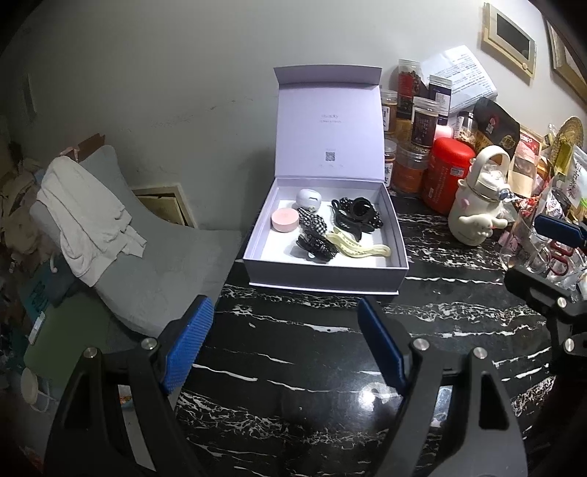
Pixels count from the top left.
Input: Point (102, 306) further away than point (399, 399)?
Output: Yes.
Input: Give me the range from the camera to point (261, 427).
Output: 0.183 meters.
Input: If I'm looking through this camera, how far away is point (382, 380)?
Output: 0.210 meters.
